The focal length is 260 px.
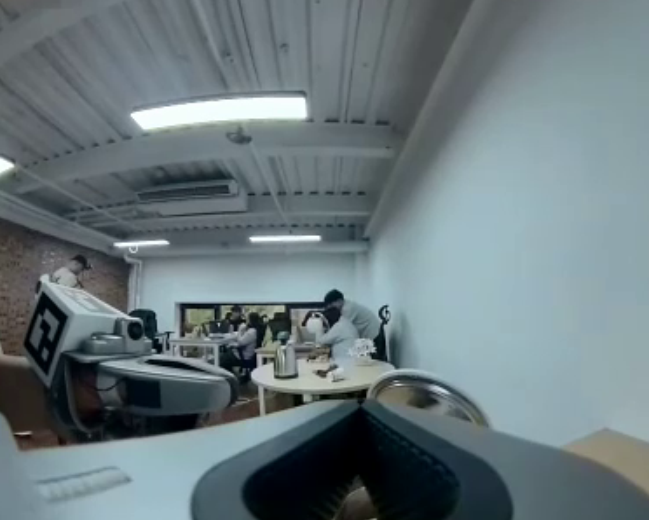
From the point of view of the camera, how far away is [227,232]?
163.68 inches

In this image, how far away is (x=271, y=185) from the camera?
3155 mm

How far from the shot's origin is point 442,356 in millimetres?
1673

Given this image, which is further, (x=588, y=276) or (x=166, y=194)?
(x=166, y=194)

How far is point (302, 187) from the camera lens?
11.571 feet

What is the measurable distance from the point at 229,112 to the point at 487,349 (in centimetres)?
194.5

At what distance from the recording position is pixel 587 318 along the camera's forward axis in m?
0.574

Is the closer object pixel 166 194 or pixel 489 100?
pixel 489 100

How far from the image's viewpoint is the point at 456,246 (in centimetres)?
147.5

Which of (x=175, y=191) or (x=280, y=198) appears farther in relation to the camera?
(x=280, y=198)

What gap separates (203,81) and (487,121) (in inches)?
78.46

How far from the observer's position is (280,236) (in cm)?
387.3

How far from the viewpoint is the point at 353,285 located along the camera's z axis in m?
4.136

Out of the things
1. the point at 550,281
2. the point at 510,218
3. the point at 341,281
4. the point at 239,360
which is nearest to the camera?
the point at 550,281

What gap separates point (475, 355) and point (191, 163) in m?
3.293

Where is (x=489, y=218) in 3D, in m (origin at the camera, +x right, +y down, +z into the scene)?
(0.790, -0.208, 1.122)

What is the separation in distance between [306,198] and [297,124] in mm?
1470

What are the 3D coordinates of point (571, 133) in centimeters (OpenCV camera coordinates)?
(77.4, -42.5, 58.9)

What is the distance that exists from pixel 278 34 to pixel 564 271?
6.572 ft

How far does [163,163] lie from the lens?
2308 mm

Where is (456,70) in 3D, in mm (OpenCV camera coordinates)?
(727, -1117, 1237)

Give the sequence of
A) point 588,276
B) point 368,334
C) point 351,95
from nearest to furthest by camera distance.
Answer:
1. point 588,276
2. point 351,95
3. point 368,334

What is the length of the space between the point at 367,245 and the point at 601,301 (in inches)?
139.19
